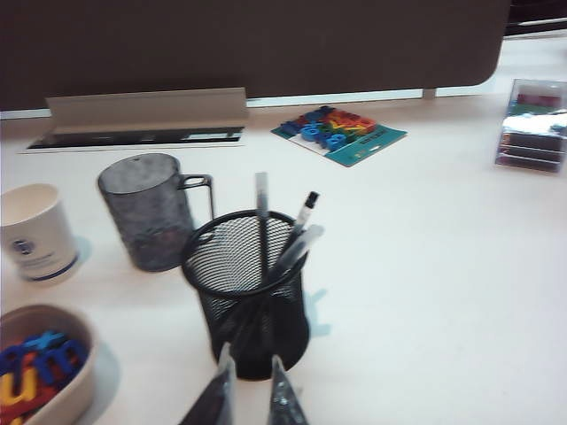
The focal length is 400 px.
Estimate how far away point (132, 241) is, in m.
0.392
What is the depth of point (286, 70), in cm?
70.2
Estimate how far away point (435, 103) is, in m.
0.702
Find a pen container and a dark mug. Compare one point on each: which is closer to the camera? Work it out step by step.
Pen container: at (252, 313), depth ~ 26.7 cm
Dark mug: at (136, 208), depth ~ 36.6 cm
Comparison: 26.7 < 36.6
Answer: pen container
